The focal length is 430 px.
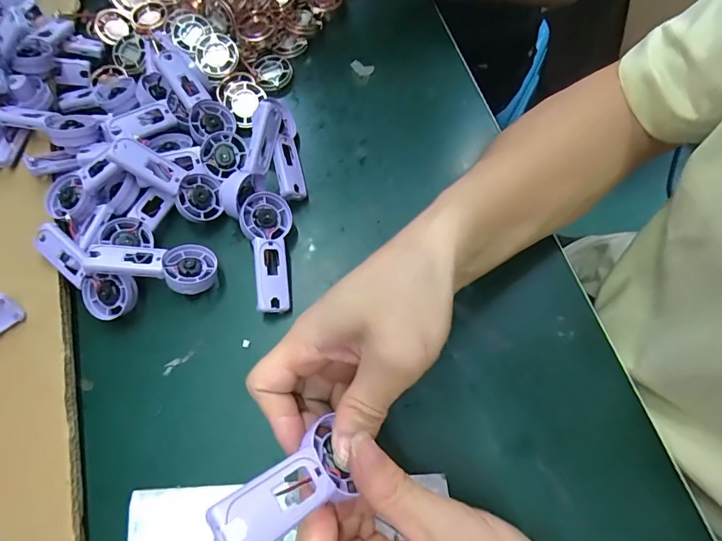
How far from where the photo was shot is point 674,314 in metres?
0.299

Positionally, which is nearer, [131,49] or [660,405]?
[660,405]

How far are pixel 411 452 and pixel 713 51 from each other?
296 millimetres

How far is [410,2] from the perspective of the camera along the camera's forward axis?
43.9 centimetres

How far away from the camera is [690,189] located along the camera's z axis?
300 mm

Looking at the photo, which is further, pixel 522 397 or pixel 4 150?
pixel 4 150

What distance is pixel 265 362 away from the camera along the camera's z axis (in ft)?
0.714

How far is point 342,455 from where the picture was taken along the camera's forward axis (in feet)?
0.675

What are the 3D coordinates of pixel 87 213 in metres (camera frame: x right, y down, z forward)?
(-0.226, -0.047, 0.334)

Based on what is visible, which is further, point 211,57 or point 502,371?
point 211,57

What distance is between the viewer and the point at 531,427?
0.293m

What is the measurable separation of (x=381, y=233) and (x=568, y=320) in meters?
0.147

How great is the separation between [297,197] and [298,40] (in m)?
0.175

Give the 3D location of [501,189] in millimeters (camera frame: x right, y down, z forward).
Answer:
(83, -49, 268)

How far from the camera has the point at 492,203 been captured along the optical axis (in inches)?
10.20

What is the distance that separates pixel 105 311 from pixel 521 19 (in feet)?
1.994

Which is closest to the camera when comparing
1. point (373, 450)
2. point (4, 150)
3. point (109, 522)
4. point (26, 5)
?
point (373, 450)

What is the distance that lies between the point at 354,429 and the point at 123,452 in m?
0.192

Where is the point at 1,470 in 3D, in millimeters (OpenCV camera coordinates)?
(-247, 138, 273)

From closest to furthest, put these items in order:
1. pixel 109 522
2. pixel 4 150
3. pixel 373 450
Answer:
pixel 373 450 → pixel 109 522 → pixel 4 150

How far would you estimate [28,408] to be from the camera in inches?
11.28

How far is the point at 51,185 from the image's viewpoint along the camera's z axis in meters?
0.341
